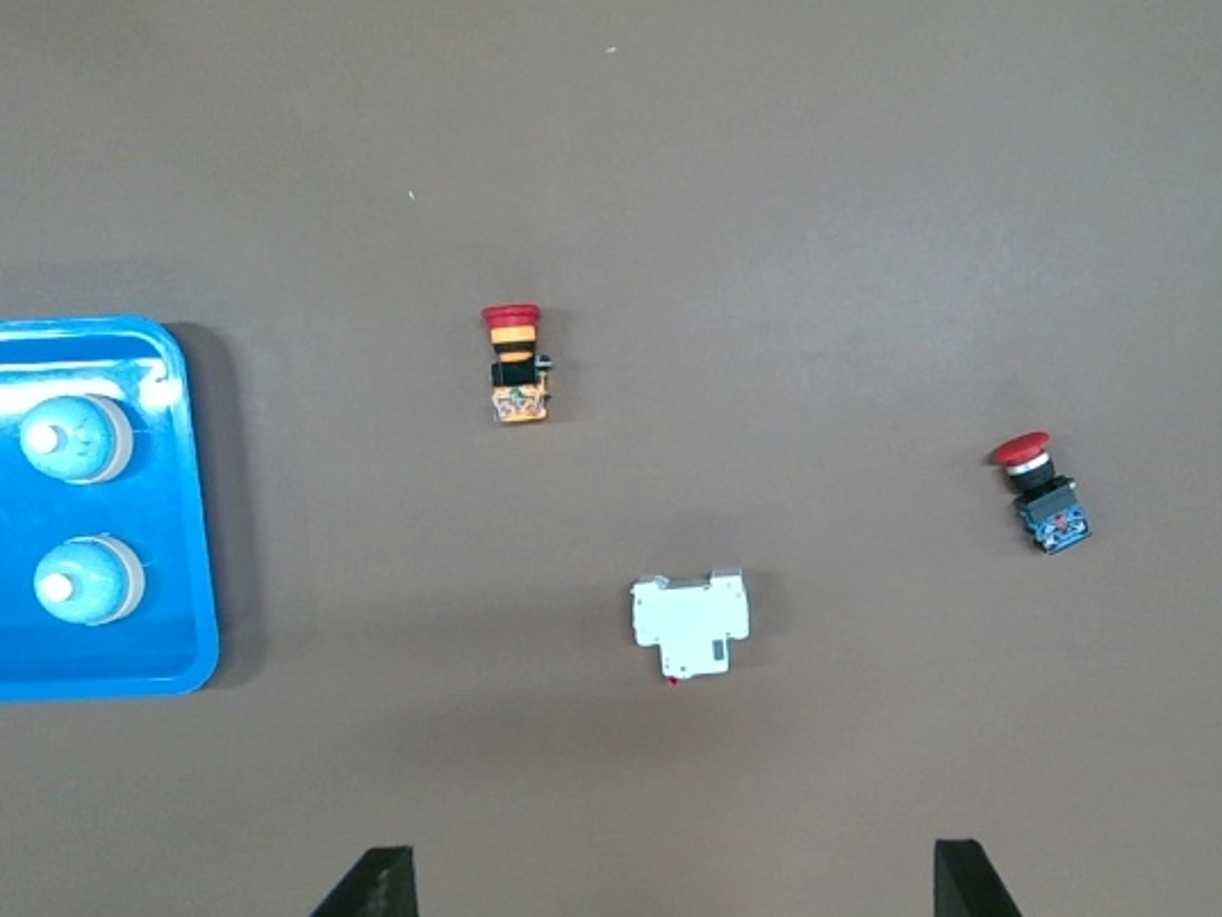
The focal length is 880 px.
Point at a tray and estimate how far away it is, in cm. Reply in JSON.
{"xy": [160, 513], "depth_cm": 63.0}
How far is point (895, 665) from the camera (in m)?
0.637
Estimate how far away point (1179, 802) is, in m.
0.645
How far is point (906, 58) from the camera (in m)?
0.581
